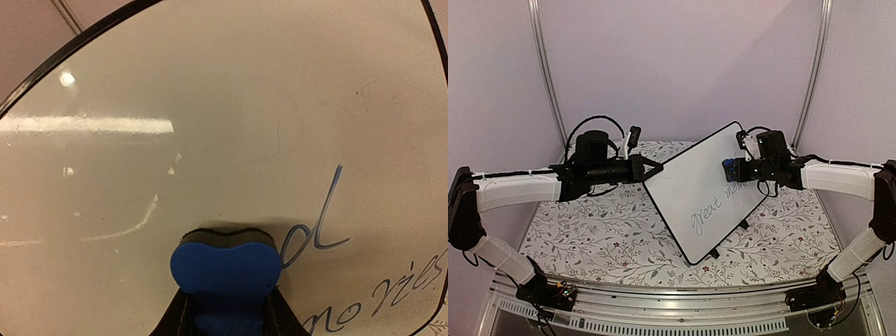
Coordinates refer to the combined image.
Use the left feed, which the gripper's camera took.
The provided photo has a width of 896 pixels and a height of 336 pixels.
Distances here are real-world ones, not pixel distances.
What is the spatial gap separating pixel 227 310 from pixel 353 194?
7.2cm

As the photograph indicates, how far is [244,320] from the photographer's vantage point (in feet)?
0.26

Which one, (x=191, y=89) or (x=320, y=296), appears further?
(x=320, y=296)

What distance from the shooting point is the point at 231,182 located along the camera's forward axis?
0.309 ft

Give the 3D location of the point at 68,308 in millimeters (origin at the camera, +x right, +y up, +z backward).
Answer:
(-102, -92, -114)

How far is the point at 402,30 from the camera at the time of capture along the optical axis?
0.252 feet

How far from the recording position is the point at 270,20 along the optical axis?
0.256 ft

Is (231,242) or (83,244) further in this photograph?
(83,244)

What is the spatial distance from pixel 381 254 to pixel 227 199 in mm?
92

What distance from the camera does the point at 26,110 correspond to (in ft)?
0.28

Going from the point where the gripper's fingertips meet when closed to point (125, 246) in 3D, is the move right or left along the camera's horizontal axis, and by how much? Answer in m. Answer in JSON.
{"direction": "left", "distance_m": 0.048}

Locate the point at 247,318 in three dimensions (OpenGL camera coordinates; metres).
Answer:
(0.008, -0.057, -0.078)

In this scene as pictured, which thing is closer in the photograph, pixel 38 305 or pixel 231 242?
pixel 231 242

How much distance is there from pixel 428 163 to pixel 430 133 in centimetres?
1.6

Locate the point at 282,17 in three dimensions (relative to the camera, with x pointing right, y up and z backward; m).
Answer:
(0.022, 0.057, -0.078)

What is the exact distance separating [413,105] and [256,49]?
0.08 meters

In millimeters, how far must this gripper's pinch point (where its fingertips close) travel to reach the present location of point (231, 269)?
26

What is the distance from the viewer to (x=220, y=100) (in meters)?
0.09

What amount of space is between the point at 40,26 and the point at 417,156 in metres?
0.86

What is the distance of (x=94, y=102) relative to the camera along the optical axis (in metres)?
0.09

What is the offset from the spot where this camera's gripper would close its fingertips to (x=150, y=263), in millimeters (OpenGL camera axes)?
(-37, 6, -11)

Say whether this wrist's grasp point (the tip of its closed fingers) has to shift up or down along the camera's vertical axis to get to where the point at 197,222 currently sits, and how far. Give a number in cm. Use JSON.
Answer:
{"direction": "up", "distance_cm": 2.9}

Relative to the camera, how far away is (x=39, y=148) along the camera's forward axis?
0.293 ft

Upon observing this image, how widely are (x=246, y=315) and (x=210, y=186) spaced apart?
52 mm

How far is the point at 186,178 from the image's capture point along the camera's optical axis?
9.3 centimetres
